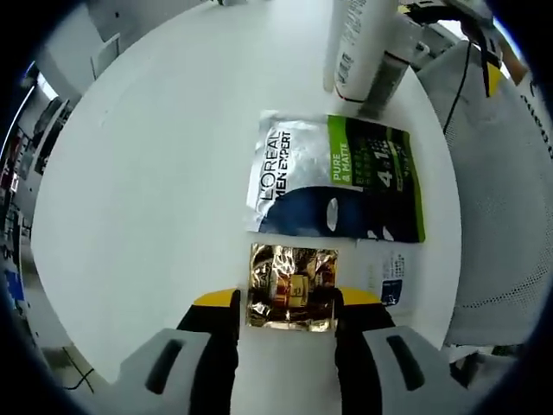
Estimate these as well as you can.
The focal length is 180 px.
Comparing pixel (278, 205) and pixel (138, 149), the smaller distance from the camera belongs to pixel (278, 205).
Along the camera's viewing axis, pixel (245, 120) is 16.3 cm out.
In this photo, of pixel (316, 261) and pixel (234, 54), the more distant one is pixel (234, 54).
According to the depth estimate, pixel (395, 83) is 10.9 cm from the camera.
